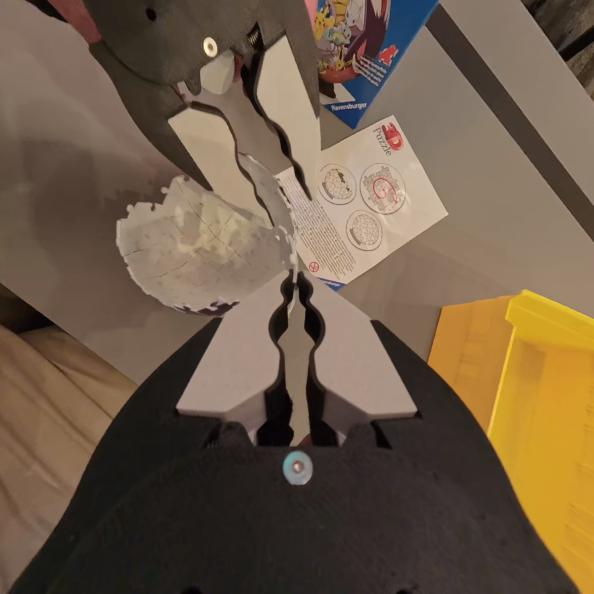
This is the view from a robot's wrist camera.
In the real scene, the point at [105, 57] and the point at [21, 50] are separated by 0.25 m, point to point.
The distance between the camera and the point at [39, 536] comes out to 0.24 m.
Looking through the camera, the point at [21, 50] is about 0.23 m away.
Measured from the camera, the point at [358, 315] is 0.10 m away.
Depth comparison of the point at [305, 230] and the point at [105, 57]: the farther is the point at [305, 230].
The point at [345, 414] sits 0.07 m from the camera.
In the real scene, the point at [345, 414] and the point at [561, 130] are separated by 0.60 m, point to point.
